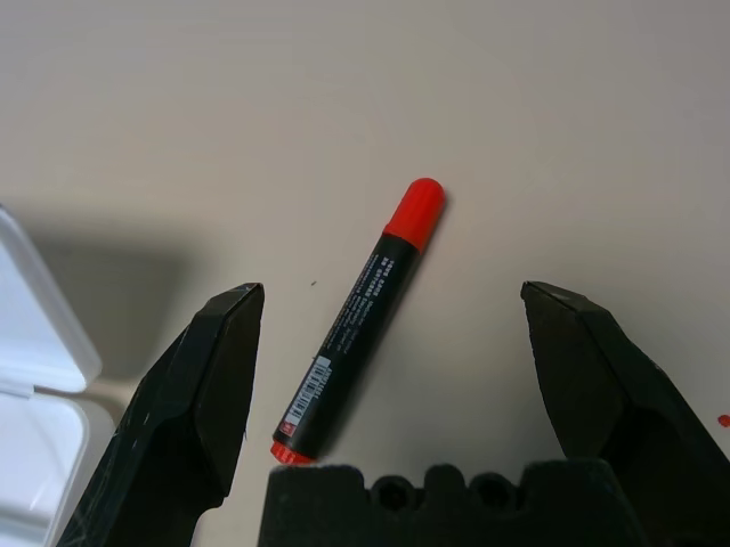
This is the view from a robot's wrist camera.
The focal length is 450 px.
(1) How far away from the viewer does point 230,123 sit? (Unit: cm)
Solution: about 22.8cm
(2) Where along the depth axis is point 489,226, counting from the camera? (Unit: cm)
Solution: about 18.7cm
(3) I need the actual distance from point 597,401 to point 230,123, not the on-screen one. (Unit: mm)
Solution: about 208mm
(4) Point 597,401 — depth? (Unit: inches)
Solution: about 3.3in
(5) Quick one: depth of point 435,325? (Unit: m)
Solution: about 0.174m
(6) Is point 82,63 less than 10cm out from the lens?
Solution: no
